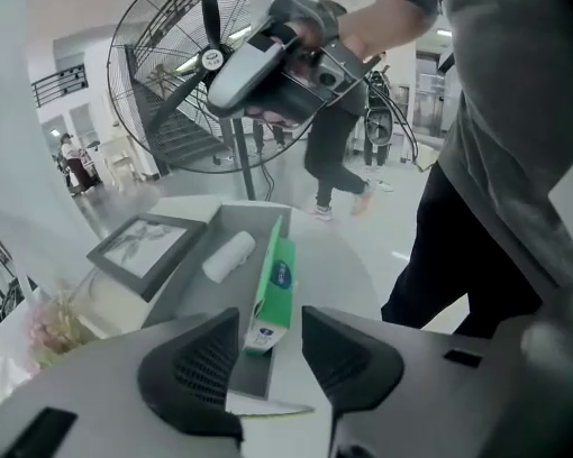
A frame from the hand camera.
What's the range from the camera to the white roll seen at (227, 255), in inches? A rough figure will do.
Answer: 8
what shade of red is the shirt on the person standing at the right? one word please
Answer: grey
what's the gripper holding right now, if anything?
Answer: nothing, its jaws are open
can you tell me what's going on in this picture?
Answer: a gripper points at a table with a grey tray holding a green and white box and a white roll, next to a framed picture, while a big fan, some people and a staircase can be seen behind it.
